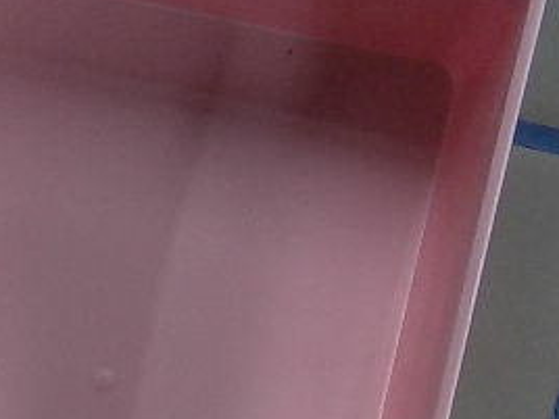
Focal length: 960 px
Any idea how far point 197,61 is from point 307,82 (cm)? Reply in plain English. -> A straight line from point 197,61 to point 307,82 would be 4.5cm long.
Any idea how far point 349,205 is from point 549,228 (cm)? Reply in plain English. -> A straight line from point 349,205 to point 549,228 would be 8.0cm long.
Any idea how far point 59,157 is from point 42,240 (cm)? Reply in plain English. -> A straight line from point 59,157 to point 42,240 would be 3.5cm long.
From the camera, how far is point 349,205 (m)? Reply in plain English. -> The z-distance from the camera to point 349,205 is 0.390m.
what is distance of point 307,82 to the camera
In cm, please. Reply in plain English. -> From the viewpoint of this photo, point 307,82 is 39.5cm away.
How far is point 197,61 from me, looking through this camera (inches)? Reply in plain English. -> Point 197,61 lies at roughly 15.6in from the camera.
